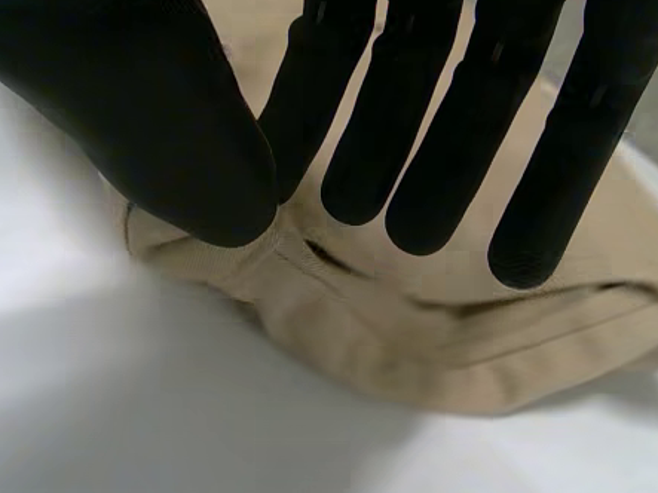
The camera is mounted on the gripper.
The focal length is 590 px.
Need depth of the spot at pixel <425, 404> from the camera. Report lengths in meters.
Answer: Roughly 0.174 m.
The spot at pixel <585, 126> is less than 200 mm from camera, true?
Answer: Yes
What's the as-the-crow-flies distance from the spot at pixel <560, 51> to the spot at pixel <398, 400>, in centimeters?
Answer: Looks like 59.7 cm.
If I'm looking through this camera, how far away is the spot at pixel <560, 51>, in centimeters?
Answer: The depth is 65.0 cm.
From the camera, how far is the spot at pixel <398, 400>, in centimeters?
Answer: That's 17.0 cm.
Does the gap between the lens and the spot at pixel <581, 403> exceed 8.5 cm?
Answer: Yes
